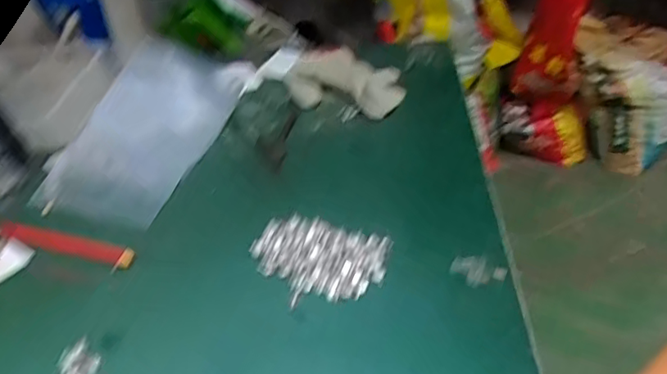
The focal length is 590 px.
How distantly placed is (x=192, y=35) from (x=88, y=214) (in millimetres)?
1172

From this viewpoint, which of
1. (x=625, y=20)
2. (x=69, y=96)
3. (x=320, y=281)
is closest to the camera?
(x=320, y=281)

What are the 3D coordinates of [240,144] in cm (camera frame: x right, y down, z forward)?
(-11.0, -5.0, 69.8)

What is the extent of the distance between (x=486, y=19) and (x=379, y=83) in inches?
56.02

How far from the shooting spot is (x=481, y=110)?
1.824 metres

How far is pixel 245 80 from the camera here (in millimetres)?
800

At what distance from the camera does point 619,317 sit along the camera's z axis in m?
1.403

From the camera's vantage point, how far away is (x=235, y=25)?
5.662 ft

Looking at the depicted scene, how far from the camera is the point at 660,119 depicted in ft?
5.831

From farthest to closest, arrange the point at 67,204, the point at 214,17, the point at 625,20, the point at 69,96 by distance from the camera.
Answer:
the point at 625,20 > the point at 214,17 > the point at 69,96 > the point at 67,204

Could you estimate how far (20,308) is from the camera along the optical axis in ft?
1.713

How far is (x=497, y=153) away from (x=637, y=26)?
72.6 centimetres

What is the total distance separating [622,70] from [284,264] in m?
1.620

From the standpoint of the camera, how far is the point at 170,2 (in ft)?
5.494

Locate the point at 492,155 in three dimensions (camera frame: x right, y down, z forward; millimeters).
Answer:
(483, -95, 1777)

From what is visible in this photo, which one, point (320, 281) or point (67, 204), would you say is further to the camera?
point (67, 204)

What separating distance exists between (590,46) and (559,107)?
1.916 ft

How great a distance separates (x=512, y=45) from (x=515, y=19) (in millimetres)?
92

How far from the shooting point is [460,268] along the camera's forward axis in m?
0.515

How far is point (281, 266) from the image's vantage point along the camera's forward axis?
0.523 meters

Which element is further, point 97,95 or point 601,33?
point 601,33

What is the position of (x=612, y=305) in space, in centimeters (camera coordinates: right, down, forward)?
(68.5, 29.2, 141.9)

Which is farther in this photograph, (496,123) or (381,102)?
(496,123)
